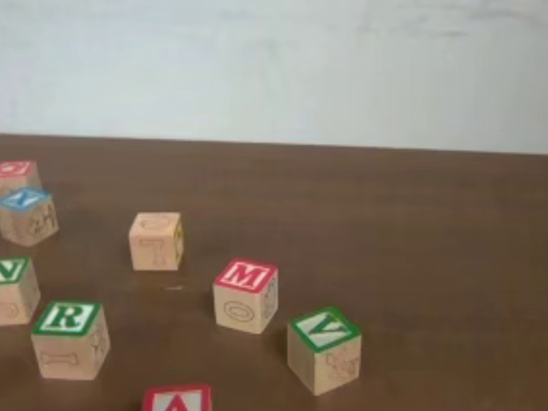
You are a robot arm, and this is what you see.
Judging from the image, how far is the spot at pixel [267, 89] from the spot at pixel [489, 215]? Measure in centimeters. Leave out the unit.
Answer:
24.1
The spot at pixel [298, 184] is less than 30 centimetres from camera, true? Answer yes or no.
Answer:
no
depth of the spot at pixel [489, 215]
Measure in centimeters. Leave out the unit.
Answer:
49.8
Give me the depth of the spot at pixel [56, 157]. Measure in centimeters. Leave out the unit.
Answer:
61.4
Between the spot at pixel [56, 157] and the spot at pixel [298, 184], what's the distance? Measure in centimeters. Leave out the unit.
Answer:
23.9
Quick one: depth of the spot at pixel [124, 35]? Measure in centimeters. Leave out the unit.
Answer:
60.1
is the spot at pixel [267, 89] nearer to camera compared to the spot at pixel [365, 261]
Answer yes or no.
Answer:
no
